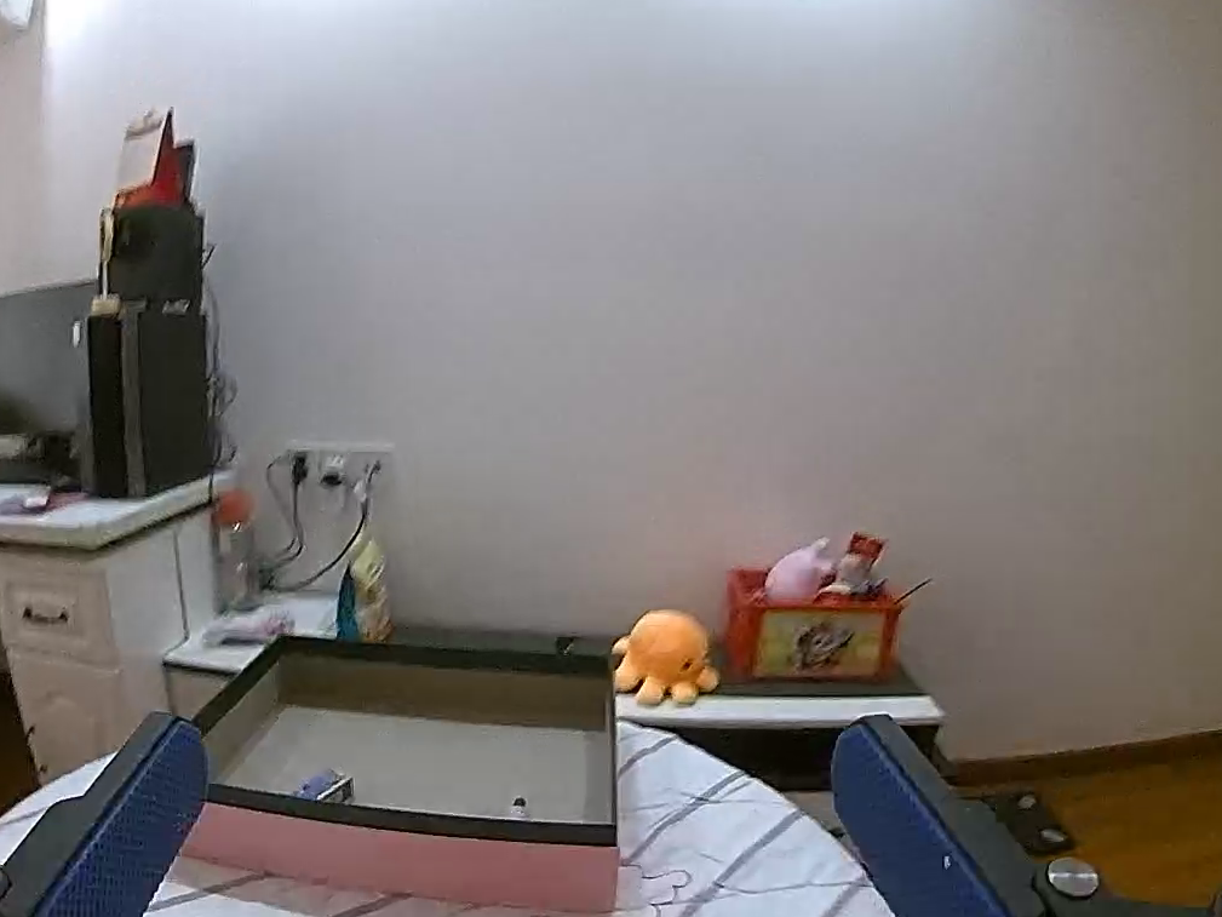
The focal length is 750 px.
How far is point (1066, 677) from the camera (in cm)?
147.7
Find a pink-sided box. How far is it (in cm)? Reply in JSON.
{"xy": [480, 764], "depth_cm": 50.8}
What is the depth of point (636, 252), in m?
1.428
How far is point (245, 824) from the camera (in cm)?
37.2
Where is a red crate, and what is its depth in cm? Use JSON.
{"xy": [830, 638], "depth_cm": 130.9}
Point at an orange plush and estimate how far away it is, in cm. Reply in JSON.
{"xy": [661, 660], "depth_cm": 126.5}
